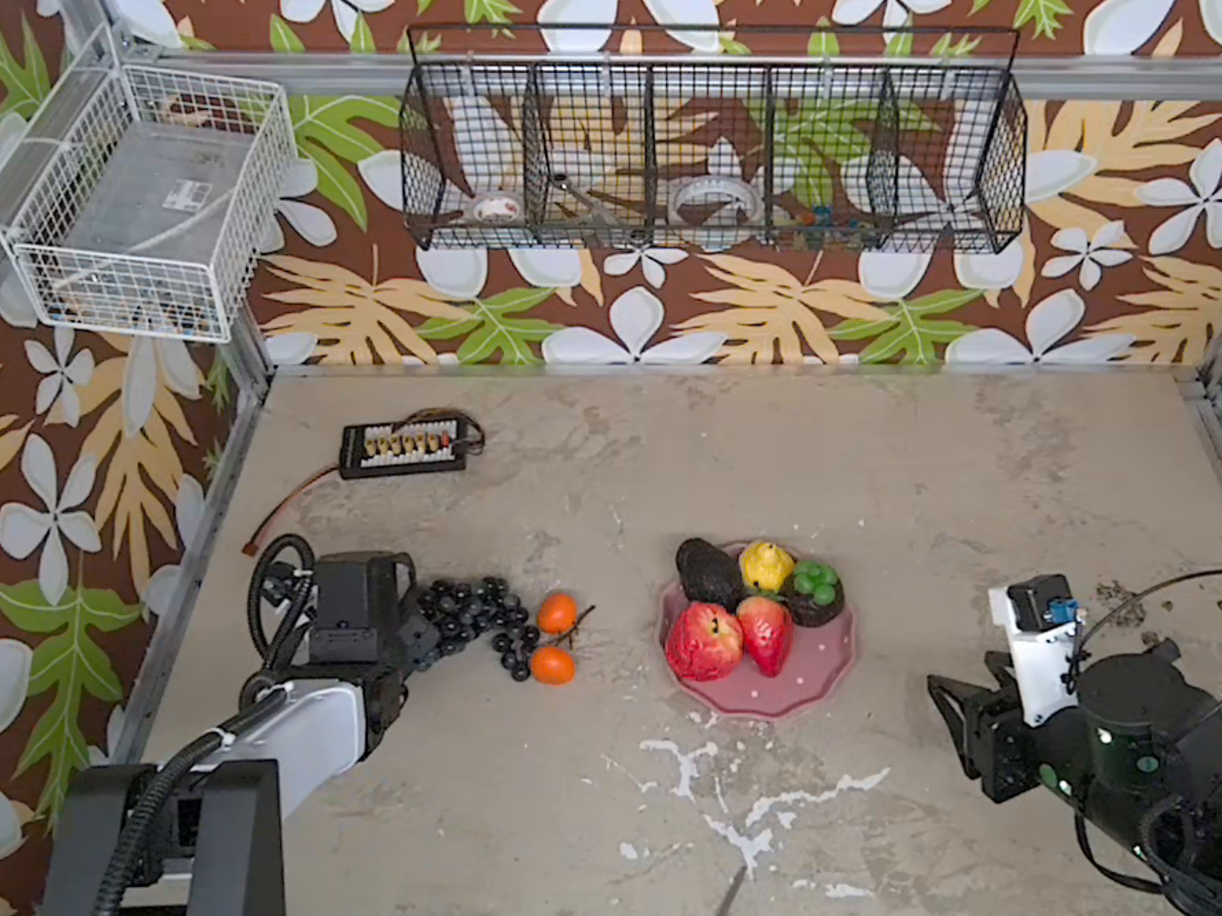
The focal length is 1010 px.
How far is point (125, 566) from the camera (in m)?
0.992
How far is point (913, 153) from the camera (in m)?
1.004
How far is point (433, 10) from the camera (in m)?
0.906
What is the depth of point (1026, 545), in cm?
108.1
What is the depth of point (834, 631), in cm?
97.6
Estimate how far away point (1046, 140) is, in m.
1.023
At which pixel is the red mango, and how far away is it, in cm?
(766, 628), 93.5 cm
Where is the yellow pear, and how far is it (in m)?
(768, 566), 0.986 m
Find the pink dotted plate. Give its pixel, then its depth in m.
(820, 657), 0.970 m
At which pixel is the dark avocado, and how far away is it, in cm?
(705, 574), 97.4 cm
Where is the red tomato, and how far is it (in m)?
(700, 640), 0.907 m
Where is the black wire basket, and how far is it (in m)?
(596, 139), 0.997 m
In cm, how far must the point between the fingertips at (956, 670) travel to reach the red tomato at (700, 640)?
24.4
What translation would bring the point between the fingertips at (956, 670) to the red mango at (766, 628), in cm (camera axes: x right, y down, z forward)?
-12.7, -0.3, 18.4
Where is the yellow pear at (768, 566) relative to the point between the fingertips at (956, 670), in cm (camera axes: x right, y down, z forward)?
-12.2, -5.6, 23.5
